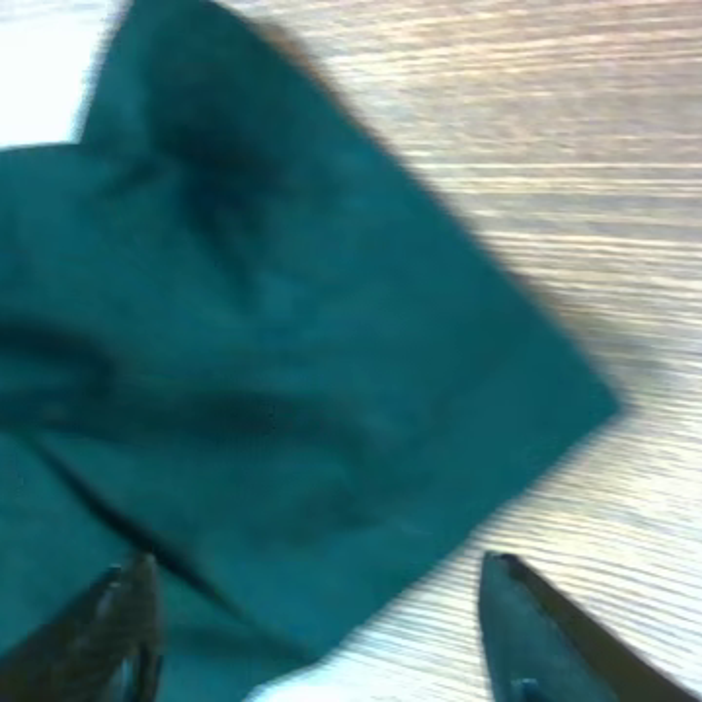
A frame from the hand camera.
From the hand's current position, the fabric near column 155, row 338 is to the left.
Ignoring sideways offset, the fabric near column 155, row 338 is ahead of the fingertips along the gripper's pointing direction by 16.6 cm.
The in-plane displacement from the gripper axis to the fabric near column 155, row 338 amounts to 7.4 cm left and 3.3 cm down.
